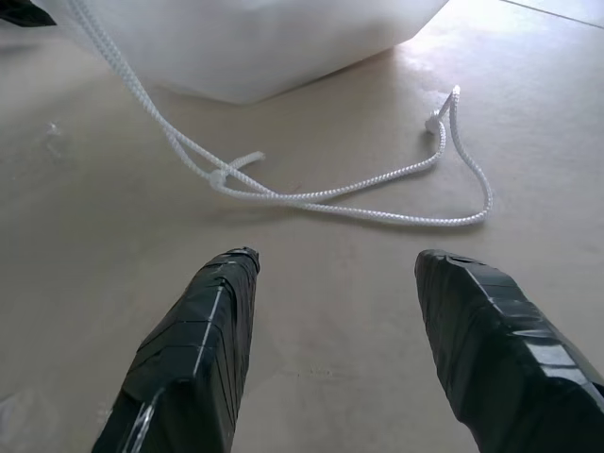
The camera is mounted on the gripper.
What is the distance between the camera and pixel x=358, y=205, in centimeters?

Estimated at 16.7 centimeters.

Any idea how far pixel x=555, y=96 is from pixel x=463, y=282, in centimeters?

18.5 centimeters

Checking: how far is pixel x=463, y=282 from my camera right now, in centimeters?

7.3 centimeters or so.

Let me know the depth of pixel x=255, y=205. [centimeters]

Roughly 17.1 centimeters.

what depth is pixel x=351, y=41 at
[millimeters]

Approximately 215 millimeters.

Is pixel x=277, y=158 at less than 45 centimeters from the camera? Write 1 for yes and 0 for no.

1

